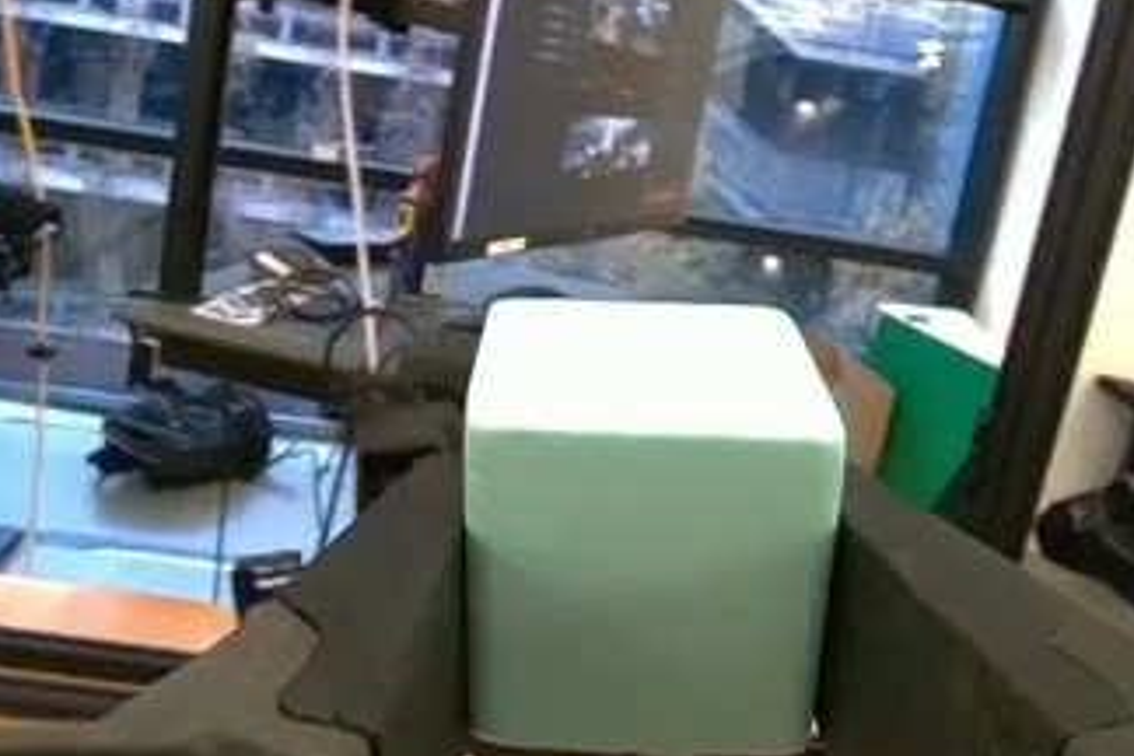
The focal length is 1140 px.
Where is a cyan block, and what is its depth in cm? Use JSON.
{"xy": [652, 428], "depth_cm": 8.8}
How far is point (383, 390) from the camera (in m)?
0.62
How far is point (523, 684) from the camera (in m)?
0.09
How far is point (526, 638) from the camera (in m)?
0.09
